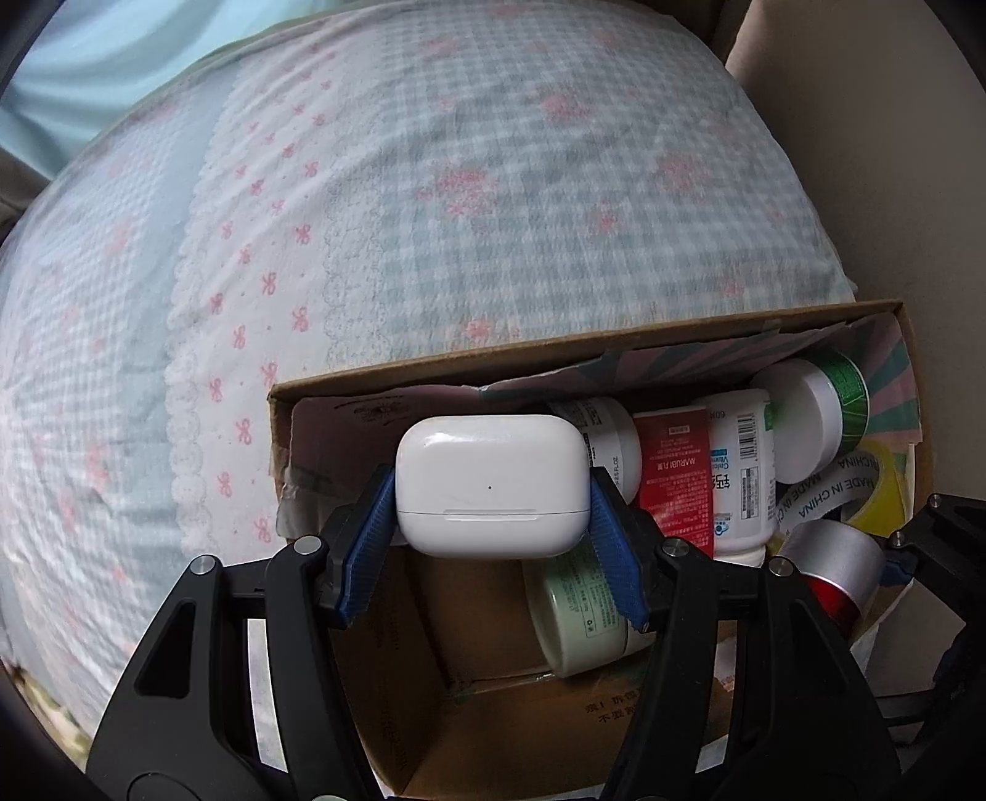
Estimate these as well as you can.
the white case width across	2.2 inches
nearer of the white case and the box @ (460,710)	the white case
